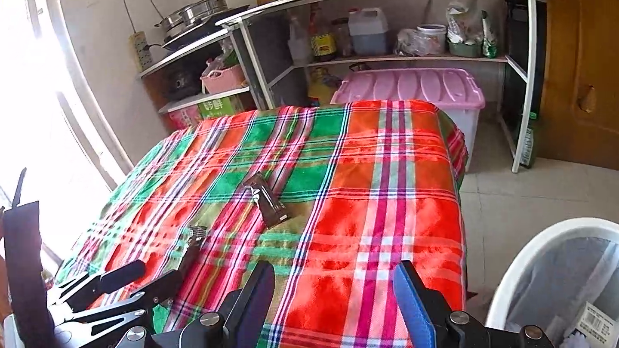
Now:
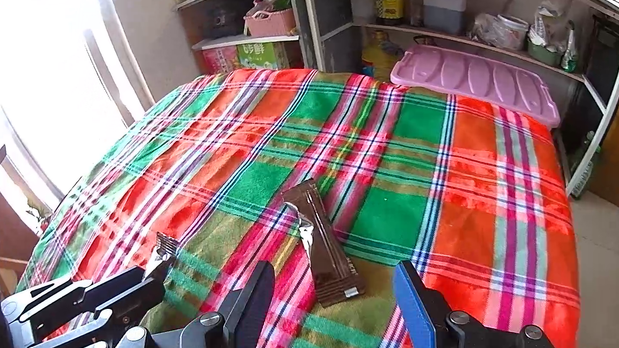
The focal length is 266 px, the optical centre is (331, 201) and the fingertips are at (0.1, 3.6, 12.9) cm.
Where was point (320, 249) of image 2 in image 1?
[265, 203]
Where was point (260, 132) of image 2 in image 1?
[225, 156]
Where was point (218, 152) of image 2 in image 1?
[200, 174]
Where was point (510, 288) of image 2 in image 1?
[385, 196]
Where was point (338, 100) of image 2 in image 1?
[273, 126]
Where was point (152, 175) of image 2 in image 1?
[155, 198]
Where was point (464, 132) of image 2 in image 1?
[355, 123]
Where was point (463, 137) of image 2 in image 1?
[354, 126]
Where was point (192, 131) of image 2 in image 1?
[179, 167]
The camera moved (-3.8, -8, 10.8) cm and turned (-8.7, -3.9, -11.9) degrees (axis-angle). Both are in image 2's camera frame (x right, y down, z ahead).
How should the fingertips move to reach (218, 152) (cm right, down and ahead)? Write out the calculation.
Match in image 1: (200, 174)
Lens distortion: too large to triangulate
Depth by eye ≈ 24.2 cm
Right of the camera ≈ -11.2 cm
Down from the camera ≈ -4.9 cm
From the fingertips = (right, down, depth) - fingertips = (-11.2, -4.9, 24.2) - (0.1, 3.6, 12.9) = (-11.3, -8.5, 11.3) cm
Between the fingers? no
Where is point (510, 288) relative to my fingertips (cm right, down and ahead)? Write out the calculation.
Match in image 1: (385, 196)
Lens distortion: too large to triangulate
Depth by eye ≈ 12.5 cm
Right of the camera ≈ 10.6 cm
Down from the camera ≈ 5.2 cm
From the fingertips = (right, down, depth) - fingertips = (10.6, 5.2, 12.5) - (0.1, 3.6, 12.9) = (10.5, 1.6, -0.4) cm
Between the fingers? no
